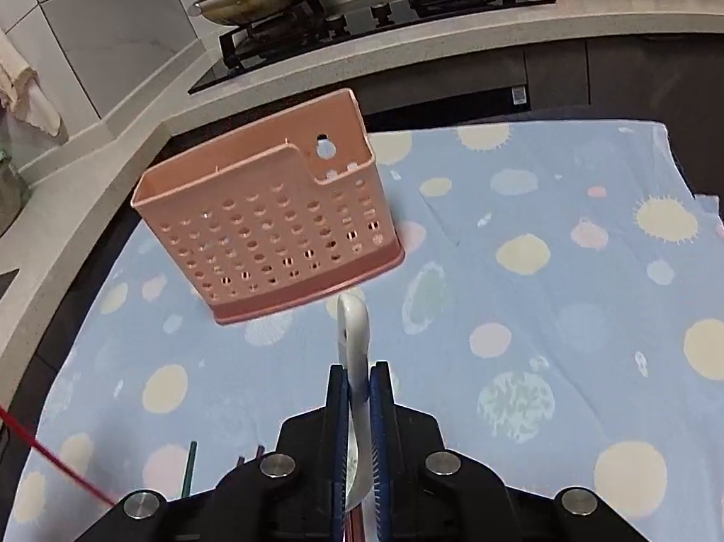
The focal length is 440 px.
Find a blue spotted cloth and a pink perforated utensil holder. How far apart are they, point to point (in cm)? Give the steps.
Blue spotted cloth: at (570, 291), depth ≈ 30.9 cm
Pink perforated utensil holder: at (269, 224), depth ≈ 33.0 cm
Difference across the image ≈ 23.6 cm
Depth difference = 33.0 − 30.9 = 2.1 cm
Straight-line distance = √(difference across the image² + depth difference²) = √(23.6² + 2.1²) = 23.7 cm
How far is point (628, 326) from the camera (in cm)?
27.2
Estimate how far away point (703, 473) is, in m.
0.184
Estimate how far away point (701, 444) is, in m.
0.196
